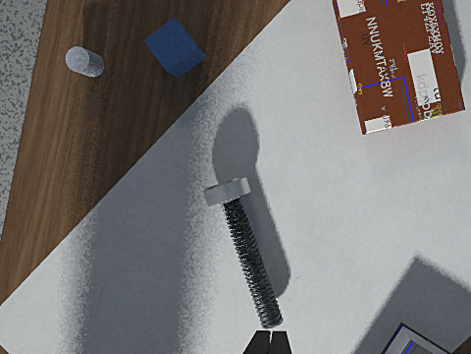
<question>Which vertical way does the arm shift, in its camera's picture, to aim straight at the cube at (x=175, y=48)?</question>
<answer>up</answer>
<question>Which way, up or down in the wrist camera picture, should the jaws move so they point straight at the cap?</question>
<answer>up</answer>
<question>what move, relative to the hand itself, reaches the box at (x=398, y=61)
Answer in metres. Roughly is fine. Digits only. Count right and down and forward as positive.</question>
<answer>+0.07, -0.12, +0.13</answer>
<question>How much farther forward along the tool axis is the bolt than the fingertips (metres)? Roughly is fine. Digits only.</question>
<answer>0.12</answer>
